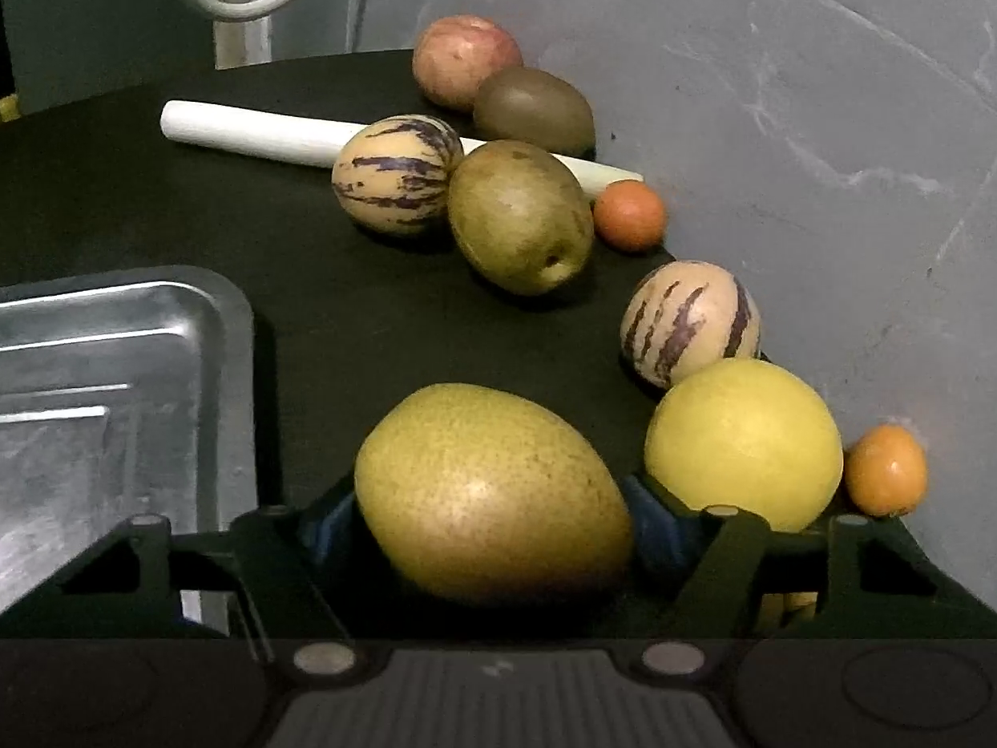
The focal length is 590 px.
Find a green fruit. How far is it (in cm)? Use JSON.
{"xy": [486, 500], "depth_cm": 11.9}
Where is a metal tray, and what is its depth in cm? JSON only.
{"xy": [18, 421], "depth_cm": 15.2}
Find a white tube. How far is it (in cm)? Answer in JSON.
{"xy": [285, 139], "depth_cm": 25.7}
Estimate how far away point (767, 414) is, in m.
0.145
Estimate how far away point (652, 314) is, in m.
0.190
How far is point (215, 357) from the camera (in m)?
0.175
